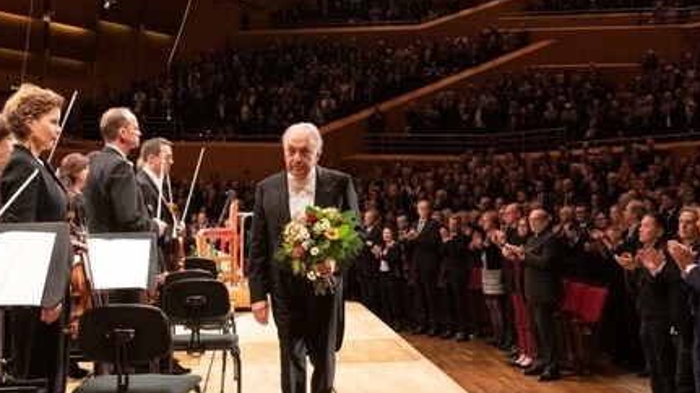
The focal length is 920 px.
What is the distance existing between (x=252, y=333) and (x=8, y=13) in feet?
40.3

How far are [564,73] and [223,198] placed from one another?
685cm

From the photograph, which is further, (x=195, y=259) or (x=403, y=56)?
(x=403, y=56)

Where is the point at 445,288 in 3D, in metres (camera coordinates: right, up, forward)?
(1.19, -1.14, 11.63)

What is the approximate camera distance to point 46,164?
3.47 meters

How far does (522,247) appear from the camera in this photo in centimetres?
914

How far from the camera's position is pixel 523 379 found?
28.6 feet

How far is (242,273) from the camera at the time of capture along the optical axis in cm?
1065

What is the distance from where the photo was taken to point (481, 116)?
54.7 feet

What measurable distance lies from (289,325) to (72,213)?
3.81 ft

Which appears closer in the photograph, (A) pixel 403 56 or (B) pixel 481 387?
(B) pixel 481 387

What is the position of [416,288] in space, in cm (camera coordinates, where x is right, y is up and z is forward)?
(87, -119, 1219)

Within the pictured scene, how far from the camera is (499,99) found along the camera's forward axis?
1697cm

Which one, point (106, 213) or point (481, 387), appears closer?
point (106, 213)

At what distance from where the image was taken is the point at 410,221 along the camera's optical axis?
13658mm

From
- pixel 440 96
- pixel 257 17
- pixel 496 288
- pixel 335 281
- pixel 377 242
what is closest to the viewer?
pixel 335 281

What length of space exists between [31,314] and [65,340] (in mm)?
213

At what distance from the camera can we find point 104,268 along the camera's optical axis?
4.04 meters

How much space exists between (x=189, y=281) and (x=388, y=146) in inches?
511

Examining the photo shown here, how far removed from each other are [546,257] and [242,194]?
8384 millimetres

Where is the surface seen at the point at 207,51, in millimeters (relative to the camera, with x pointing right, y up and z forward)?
(-3372, 3424, 21443)

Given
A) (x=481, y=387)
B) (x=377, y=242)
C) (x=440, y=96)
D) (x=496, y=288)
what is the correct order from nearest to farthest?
(x=481, y=387)
(x=496, y=288)
(x=377, y=242)
(x=440, y=96)

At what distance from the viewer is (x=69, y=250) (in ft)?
10.2
